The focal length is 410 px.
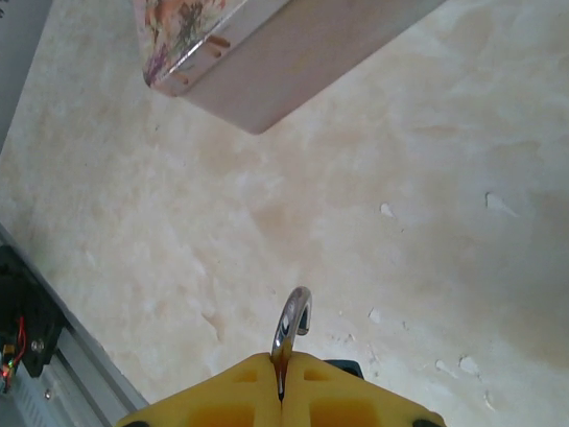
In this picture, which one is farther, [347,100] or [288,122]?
[288,122]

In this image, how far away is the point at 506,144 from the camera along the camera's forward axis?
187mm

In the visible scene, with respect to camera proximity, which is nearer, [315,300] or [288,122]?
[315,300]

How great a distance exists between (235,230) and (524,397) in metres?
0.184

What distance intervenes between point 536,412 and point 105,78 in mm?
463

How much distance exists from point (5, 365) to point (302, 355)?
48.3cm

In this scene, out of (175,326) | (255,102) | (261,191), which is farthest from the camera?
(175,326)

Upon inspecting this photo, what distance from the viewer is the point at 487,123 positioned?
7.65 inches

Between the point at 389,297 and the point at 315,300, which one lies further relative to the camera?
the point at 315,300

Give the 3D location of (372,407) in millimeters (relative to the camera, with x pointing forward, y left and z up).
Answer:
(68, -15, -33)

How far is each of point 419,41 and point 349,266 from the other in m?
0.128

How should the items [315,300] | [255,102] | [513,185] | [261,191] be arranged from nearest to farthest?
[513,185]
[315,300]
[255,102]
[261,191]

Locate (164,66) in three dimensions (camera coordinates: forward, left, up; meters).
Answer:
(0.215, 0.063, 0.077)

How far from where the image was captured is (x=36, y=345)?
400 mm

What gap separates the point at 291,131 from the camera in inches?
10.47

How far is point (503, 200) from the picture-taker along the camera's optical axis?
0.602ft

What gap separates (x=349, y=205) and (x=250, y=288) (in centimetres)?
8.4

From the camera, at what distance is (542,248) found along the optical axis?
0.171m

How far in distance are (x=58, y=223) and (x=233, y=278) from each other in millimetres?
277

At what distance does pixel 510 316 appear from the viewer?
0.173m

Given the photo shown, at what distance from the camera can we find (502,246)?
0.590 feet

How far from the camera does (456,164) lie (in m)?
0.199

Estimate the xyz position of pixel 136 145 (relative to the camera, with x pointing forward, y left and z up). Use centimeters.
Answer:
(37.8, 13.7, 6.3)
